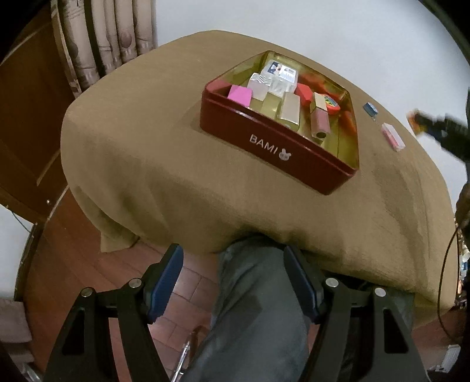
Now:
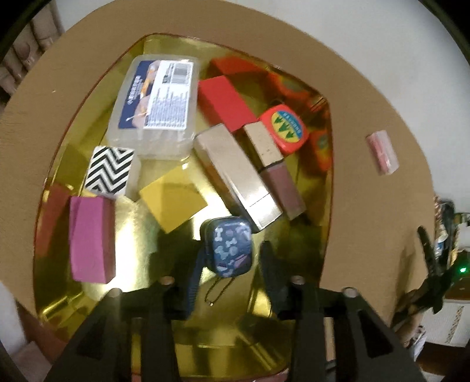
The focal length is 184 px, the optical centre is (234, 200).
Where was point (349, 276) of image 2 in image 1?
[390, 203]
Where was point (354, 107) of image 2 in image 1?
[376, 123]
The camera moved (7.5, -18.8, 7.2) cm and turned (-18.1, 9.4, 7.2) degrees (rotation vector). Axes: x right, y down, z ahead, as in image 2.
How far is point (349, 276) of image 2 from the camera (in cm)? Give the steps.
Match in image 1: (390, 203)
Lens distortion: too large to triangulate
Estimated depth ≈ 17.1 cm
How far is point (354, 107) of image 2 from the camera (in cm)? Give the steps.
Match in image 1: (376, 123)
Lens distortion: too large to triangulate
Estimated depth ≈ 23.6 cm
